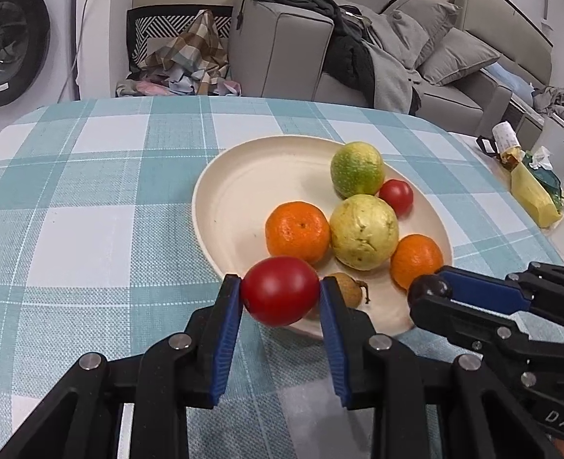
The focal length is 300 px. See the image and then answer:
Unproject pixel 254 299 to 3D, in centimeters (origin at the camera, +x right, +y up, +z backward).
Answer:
(-1.1, -2.7, -11.3)

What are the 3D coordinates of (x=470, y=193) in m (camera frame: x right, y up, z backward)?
(0.245, 0.042, -0.336)

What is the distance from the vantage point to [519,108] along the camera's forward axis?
1.15 meters

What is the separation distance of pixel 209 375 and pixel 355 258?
0.420 feet

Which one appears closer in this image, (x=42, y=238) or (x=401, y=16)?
(x=42, y=238)

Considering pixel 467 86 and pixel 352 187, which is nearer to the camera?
pixel 352 187

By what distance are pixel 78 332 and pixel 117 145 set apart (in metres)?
0.19

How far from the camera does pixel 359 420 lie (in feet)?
0.46

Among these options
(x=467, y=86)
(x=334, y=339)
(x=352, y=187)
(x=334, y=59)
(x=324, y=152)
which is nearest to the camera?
(x=334, y=339)

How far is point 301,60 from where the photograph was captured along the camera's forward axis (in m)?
0.81

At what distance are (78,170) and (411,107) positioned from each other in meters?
1.15

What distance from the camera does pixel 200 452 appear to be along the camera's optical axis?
0.370 feet

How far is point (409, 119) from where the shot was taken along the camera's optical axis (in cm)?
46.0

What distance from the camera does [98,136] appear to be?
10.20 inches

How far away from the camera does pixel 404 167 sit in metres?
0.34

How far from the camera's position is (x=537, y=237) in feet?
1.00

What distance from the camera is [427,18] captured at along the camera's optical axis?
0.99m

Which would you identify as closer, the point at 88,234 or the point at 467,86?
the point at 88,234

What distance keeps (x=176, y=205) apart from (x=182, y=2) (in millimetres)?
1448

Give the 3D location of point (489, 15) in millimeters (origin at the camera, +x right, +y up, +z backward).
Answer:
(1492, 1471, -1349)

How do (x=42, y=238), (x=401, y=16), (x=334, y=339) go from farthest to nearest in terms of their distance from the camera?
1. (x=401, y=16)
2. (x=42, y=238)
3. (x=334, y=339)

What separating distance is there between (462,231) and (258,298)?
254 mm

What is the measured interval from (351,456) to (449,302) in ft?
0.31
